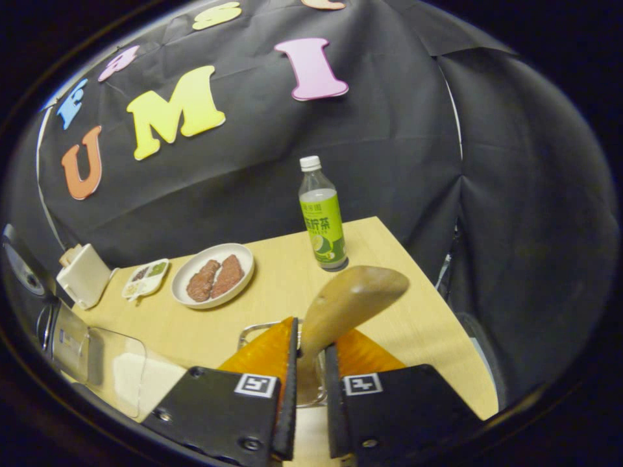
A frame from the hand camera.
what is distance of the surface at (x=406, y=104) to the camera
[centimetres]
48.9 cm
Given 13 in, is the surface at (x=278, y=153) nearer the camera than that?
nope
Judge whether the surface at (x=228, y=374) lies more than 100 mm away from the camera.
nope
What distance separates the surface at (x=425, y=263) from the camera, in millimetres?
795 mm
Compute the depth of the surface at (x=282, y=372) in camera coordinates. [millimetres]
76 mm
